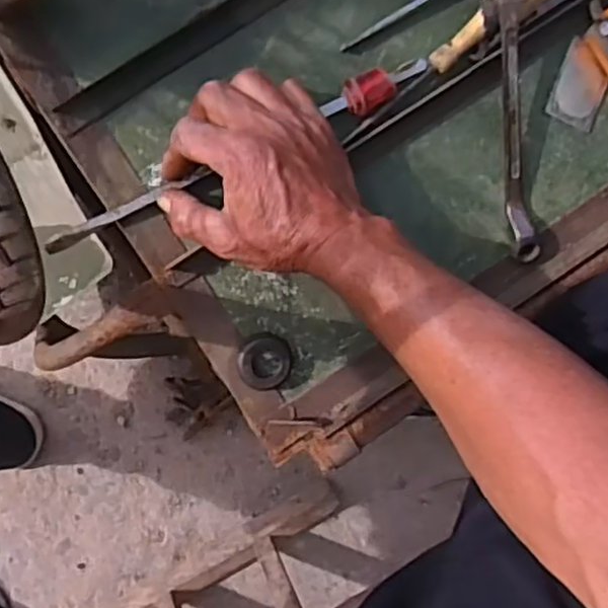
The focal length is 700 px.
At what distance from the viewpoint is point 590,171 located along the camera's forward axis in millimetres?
531

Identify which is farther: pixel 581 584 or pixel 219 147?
pixel 219 147

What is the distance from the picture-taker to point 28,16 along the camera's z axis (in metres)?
0.429

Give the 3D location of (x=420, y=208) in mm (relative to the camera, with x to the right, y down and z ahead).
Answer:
(84, -70, 507)

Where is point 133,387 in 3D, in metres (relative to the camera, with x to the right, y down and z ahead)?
(-0.186, 0.091, 0.766)

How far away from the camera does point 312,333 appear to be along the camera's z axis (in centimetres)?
50.5

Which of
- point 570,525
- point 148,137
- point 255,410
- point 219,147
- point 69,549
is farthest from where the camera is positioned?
point 69,549

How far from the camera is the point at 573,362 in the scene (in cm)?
34.1

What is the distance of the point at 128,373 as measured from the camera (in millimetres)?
766

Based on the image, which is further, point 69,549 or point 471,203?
point 69,549

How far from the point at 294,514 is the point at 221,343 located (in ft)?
1.109

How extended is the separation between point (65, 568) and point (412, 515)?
0.383m

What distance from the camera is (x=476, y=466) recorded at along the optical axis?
36.0cm

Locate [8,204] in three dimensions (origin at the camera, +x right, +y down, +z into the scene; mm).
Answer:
(-205, -69, 484)

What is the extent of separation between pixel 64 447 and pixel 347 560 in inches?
13.20

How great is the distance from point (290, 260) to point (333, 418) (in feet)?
0.452

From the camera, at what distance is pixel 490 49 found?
1.618ft

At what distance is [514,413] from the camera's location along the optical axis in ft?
1.077

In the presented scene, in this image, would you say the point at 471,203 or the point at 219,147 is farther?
the point at 471,203

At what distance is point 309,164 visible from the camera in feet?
1.387

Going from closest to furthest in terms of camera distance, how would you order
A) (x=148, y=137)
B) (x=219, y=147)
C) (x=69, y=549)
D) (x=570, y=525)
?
1. (x=570, y=525)
2. (x=219, y=147)
3. (x=148, y=137)
4. (x=69, y=549)

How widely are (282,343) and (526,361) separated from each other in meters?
0.200

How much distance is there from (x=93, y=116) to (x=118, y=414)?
0.402 metres
